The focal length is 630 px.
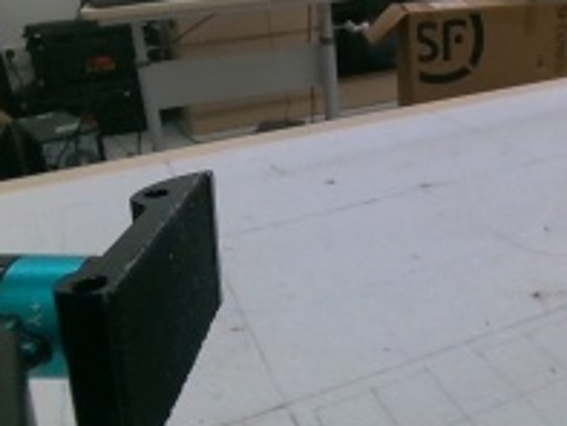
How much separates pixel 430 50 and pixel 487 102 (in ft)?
4.75

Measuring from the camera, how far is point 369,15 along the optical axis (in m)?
2.62

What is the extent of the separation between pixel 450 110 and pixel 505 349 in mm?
294

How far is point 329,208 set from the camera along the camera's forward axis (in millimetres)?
326

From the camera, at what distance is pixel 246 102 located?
2.58 meters

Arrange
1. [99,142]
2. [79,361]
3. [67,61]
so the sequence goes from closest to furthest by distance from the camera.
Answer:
[79,361] < [99,142] < [67,61]

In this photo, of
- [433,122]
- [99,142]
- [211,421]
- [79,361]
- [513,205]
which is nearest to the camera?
[79,361]

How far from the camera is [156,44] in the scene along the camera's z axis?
2.57 m

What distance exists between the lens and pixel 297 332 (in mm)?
230

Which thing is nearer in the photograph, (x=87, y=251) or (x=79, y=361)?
(x=79, y=361)

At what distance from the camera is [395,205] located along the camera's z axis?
32.1 centimetres

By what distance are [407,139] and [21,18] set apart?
2806 millimetres

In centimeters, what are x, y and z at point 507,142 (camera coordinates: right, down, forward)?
(14.5, -4.5, 38.7)

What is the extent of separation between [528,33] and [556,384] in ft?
6.08

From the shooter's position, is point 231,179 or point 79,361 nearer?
point 79,361

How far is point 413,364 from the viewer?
0.671 feet

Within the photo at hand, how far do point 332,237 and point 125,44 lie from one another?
238.0 centimetres

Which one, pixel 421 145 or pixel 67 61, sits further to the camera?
pixel 67 61

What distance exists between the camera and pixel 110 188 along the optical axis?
1.270 ft

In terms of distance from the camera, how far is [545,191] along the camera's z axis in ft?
1.03

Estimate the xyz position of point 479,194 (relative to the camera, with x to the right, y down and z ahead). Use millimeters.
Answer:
(104, -10, 322)

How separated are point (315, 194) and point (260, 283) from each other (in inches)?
3.72

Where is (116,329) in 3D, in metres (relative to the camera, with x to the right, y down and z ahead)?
(-0.018, 0.012, 0.070)
